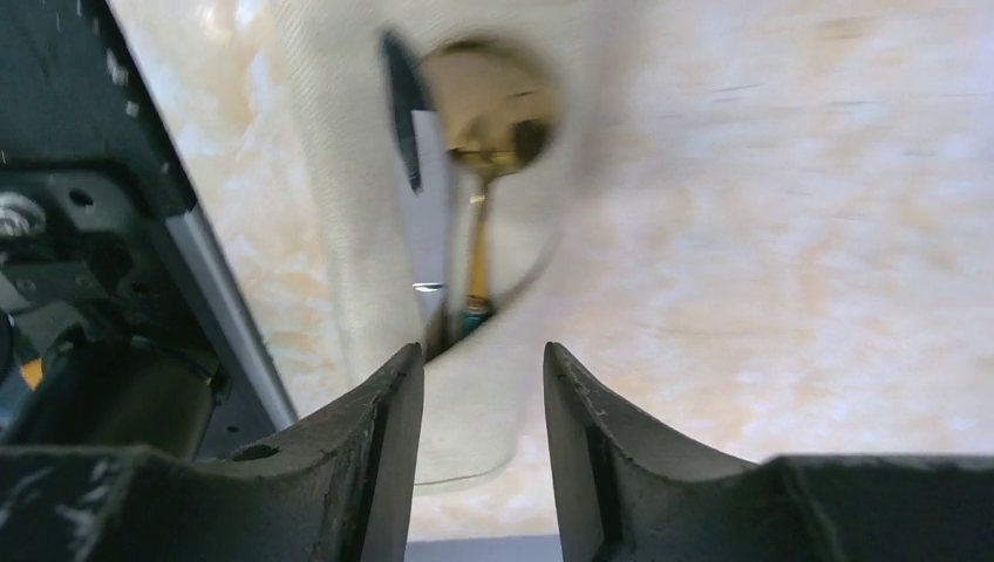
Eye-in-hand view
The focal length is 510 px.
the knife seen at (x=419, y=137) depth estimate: 14.2cm
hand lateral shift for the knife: Left by 1.8cm
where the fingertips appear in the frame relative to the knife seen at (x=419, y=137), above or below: Below
